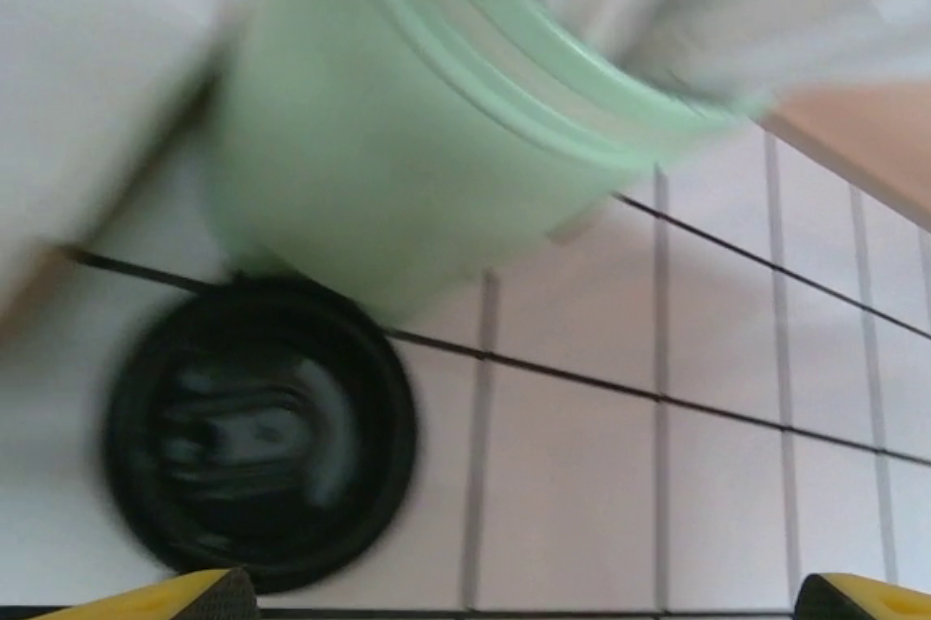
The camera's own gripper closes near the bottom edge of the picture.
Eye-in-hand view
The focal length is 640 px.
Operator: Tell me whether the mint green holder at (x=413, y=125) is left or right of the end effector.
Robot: Left, no doubt.
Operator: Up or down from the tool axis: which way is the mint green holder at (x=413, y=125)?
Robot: The gripper should go up.
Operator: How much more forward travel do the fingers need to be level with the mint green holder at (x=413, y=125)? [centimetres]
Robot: 6.4 centimetres or so.
